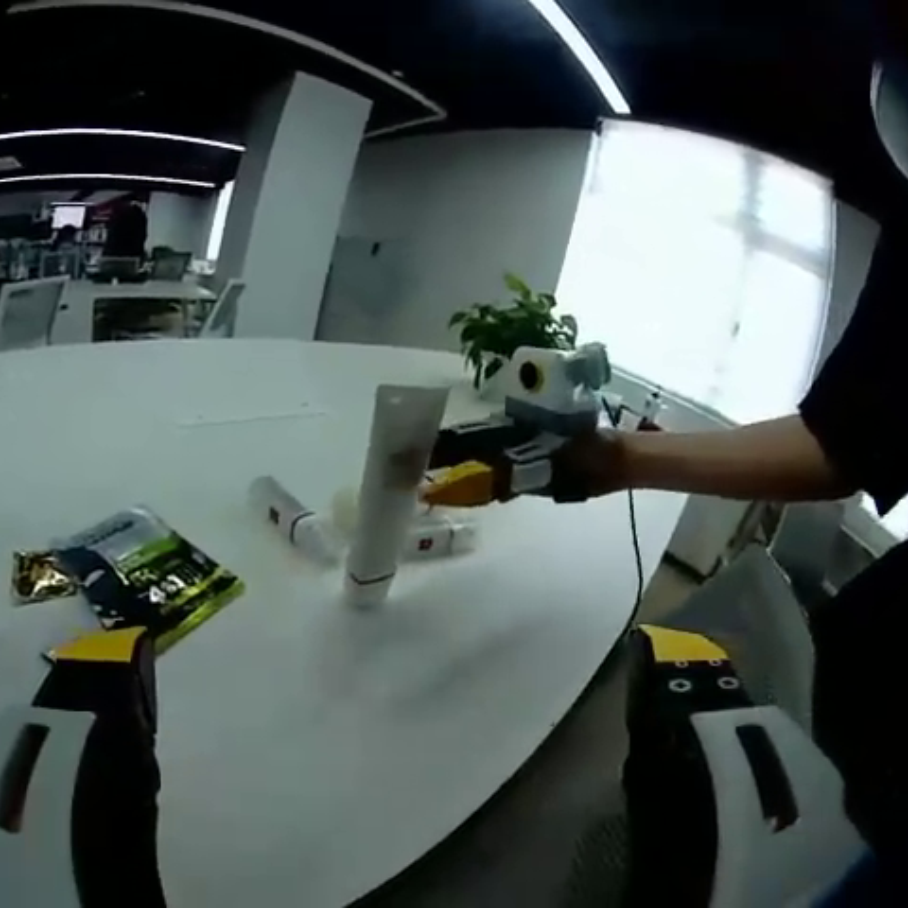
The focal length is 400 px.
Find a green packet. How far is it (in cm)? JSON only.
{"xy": [142, 576], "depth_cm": 27.2}
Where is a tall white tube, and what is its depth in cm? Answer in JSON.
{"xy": [407, 420], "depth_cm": 25.4}
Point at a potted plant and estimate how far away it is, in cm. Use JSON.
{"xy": [494, 330], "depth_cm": 105.2}
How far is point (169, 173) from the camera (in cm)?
401.8
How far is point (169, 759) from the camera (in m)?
0.15
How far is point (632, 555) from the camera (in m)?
0.49
